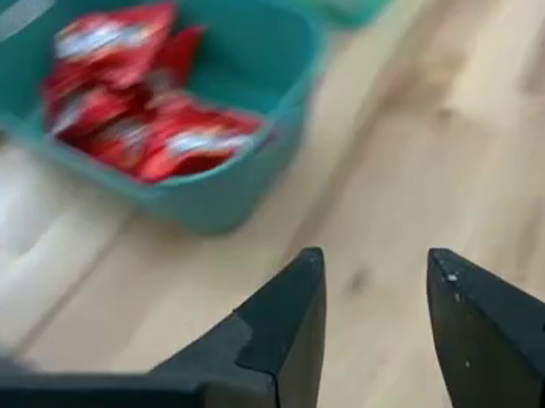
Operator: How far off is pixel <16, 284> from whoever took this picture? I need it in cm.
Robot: approximately 30.3 centimeters
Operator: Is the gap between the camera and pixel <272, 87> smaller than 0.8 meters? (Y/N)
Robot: Y
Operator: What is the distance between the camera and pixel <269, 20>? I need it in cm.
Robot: approximately 31.7 centimeters
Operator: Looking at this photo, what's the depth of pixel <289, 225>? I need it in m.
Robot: approximately 0.311 meters
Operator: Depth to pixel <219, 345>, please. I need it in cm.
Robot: approximately 6.7 centimeters
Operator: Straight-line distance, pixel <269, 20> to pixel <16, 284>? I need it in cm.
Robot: approximately 21.5 centimeters
